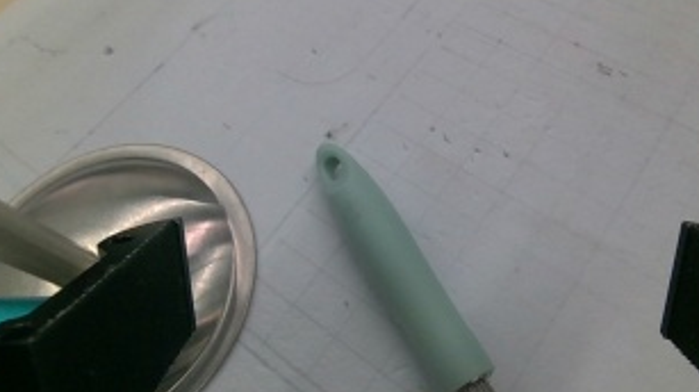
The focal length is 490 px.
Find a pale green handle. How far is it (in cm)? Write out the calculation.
Position in the image: (404, 281)
Edge pixels: (370, 282), (420, 250)
Span in pixels = √((420 - 370)² + (282 - 250)²) = 59 px
Physical span ≈ 2.4 cm
Distance = focal length × physical span / span in pixels = 490 × 2.4 / 59 = 19.9 cm
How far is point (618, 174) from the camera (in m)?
0.224
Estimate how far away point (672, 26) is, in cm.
26.1
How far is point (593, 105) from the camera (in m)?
0.243
